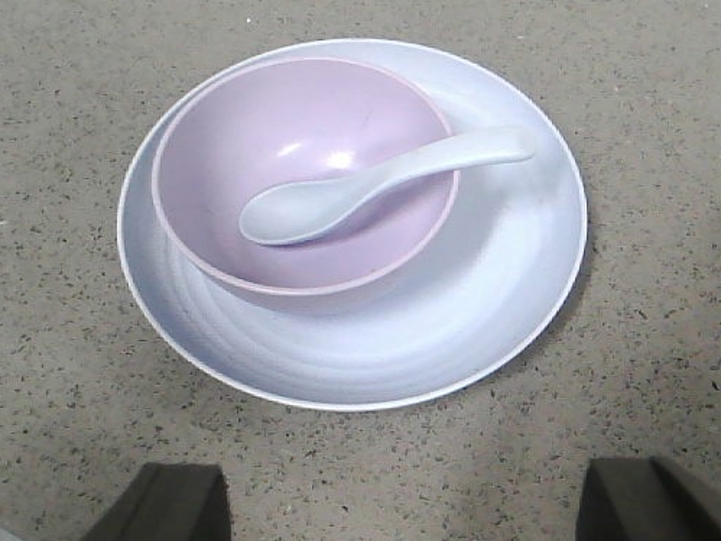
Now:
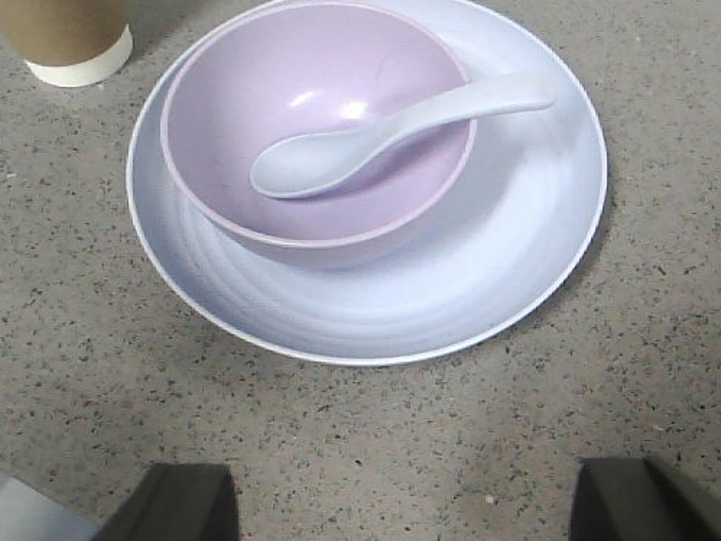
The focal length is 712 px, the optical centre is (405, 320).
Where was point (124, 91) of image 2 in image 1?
[117, 140]
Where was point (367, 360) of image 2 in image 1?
[354, 406]
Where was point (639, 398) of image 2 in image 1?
[622, 441]
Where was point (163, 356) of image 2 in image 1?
[151, 402]
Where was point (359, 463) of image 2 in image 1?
[345, 509]
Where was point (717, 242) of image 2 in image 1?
[696, 286]
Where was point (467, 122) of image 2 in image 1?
[451, 172]
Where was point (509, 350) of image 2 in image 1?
[494, 394]
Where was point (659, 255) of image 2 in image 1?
[640, 299]
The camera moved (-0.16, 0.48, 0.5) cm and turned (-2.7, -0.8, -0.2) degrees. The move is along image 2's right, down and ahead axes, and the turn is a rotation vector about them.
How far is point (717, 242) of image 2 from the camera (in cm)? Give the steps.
Match in image 1: (696, 286)
Lens distortion: small
With the camera's turn undone = (696, 286) rotated by (2.7, 0.8, 0.2) degrees = (709, 253)
Shift in y = 253 − 242 = 11 px
Pixels from centre = 253 − 320 = -67 px
Depth = (focal length × move down − pixels from centre × move ahead) / shift = (712 × 0.48 − (-67) × 0.5) / 11 = (341.76 − (-33.5)) / 11 = 375.26 / 11 = 34.1 cm
